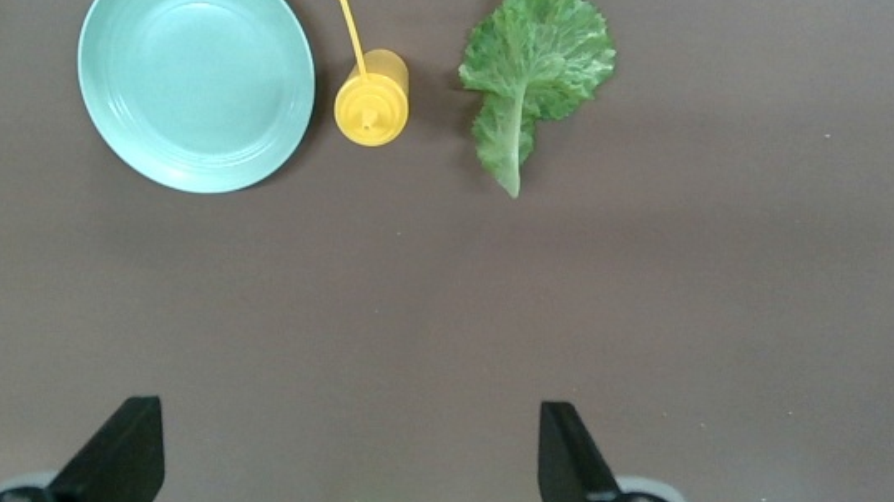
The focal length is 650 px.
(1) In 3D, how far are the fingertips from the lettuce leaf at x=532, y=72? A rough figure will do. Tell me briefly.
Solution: It measures 16 inches.
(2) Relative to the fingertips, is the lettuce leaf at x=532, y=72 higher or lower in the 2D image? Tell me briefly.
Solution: The lettuce leaf at x=532, y=72 is higher in the 2D image.
